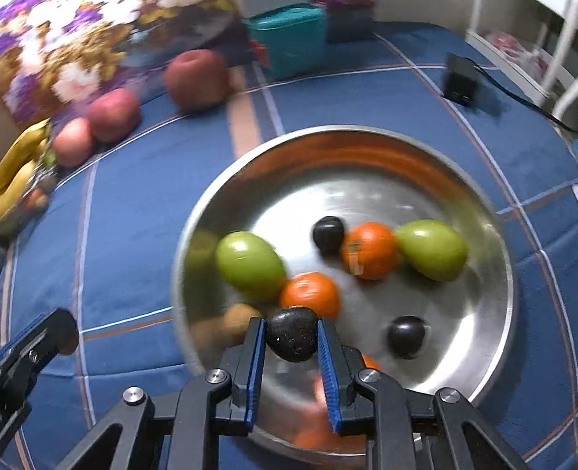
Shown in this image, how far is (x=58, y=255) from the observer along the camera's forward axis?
24.1 centimetres

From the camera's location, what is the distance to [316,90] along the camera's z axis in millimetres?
274

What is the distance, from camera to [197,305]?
17.1 cm

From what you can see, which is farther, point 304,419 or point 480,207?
point 480,207

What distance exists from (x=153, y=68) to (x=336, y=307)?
384mm

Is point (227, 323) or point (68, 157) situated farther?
point (68, 157)

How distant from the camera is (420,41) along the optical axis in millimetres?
318

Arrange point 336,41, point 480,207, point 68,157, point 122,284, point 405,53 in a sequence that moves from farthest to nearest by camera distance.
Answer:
point 336,41 → point 405,53 → point 68,157 → point 122,284 → point 480,207

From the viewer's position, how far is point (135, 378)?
0.17 meters

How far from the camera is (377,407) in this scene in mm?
60

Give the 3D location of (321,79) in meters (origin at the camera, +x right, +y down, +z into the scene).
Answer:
(0.038, -0.185, 0.282)

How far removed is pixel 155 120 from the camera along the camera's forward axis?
301mm

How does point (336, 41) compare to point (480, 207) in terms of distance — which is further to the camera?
point (336, 41)

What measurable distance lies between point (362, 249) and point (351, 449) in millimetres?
121

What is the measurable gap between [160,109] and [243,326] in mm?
312

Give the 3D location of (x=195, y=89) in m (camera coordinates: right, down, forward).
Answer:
(-0.101, -0.161, 0.253)

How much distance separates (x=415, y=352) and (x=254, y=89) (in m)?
0.31

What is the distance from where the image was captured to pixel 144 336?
187mm

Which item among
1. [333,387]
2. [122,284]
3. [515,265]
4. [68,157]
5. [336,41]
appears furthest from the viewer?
[336,41]

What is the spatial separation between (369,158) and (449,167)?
0.217 ft

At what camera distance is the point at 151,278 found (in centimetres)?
20.8

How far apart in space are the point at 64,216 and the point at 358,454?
39.6 centimetres

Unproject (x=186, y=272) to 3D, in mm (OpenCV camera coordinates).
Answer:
(-70, 25, 173)
